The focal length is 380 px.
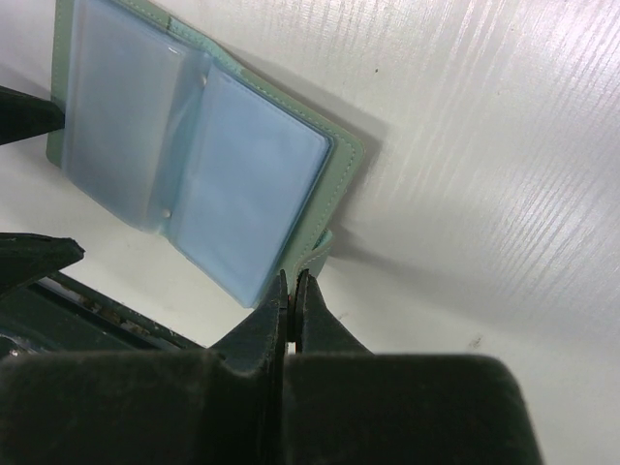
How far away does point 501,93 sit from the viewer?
5.09 inches

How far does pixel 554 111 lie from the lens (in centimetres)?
12.6

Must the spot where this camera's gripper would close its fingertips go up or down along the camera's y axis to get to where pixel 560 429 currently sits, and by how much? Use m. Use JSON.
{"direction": "down", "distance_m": 0.070}

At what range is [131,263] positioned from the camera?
9.01 inches

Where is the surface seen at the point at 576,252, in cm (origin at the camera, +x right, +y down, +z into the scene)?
(9.9, 0.7, 14.0)

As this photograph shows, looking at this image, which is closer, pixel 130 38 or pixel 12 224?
pixel 130 38

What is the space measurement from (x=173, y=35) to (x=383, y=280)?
0.14 meters

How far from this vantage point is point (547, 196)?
5.37 inches

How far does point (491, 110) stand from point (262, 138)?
84mm

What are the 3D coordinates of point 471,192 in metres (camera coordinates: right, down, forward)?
(0.061, -0.016, 0.145)

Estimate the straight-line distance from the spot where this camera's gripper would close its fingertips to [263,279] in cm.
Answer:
2.7

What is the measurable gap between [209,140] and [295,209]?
0.162 feet

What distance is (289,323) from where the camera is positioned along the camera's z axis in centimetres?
9.8

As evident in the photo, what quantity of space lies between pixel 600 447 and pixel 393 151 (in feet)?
0.53

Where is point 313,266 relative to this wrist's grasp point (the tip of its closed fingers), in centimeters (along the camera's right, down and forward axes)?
(0.6, -0.5, 2.1)

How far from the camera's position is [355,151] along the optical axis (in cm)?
14.3

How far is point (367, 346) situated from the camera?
19.1 centimetres

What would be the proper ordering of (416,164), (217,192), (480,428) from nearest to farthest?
(480,428) < (416,164) < (217,192)

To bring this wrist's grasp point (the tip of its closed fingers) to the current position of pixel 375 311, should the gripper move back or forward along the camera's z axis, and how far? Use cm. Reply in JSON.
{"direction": "forward", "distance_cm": 3.2}

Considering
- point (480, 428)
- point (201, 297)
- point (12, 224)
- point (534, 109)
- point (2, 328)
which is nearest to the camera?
point (480, 428)

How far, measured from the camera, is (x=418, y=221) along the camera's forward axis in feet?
0.51

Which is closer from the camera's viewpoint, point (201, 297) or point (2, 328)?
point (201, 297)

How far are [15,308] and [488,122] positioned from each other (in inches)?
13.95

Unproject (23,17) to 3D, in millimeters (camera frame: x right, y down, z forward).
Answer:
(-142, -107, 186)

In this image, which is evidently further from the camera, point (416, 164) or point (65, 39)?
point (65, 39)

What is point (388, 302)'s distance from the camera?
177 millimetres

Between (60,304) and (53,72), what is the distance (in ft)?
0.56
